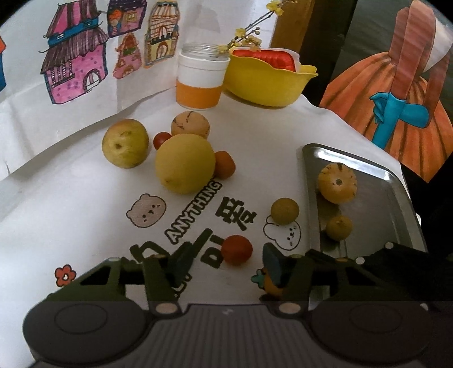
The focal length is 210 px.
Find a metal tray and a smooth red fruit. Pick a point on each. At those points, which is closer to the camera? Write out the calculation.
Metal tray: at (393, 181), depth: about 28.7 cm
Smooth red fruit: at (236, 249), depth: about 16.1 cm
Compare the depths: 16.1 < 28.7
Answer: smooth red fruit
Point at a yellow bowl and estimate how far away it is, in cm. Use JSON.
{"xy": [266, 84], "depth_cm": 33.0}
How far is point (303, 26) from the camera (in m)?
0.36
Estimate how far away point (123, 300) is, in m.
0.06
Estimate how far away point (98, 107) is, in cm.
19.7
